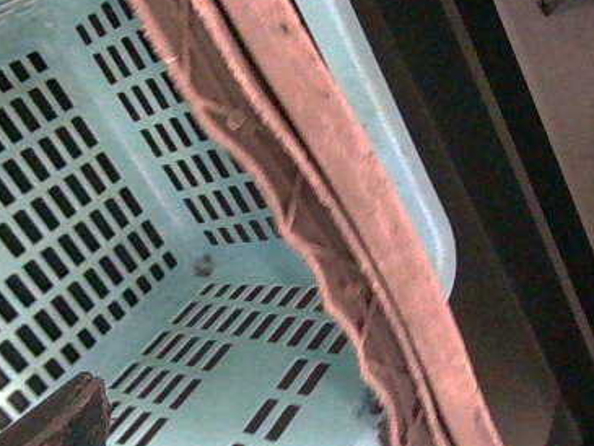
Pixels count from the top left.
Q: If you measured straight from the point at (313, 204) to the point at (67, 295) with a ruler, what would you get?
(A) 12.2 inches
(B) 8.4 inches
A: A
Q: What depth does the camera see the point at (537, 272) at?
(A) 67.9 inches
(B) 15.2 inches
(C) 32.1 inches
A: C
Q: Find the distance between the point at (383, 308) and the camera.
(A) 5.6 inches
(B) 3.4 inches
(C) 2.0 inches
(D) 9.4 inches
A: A
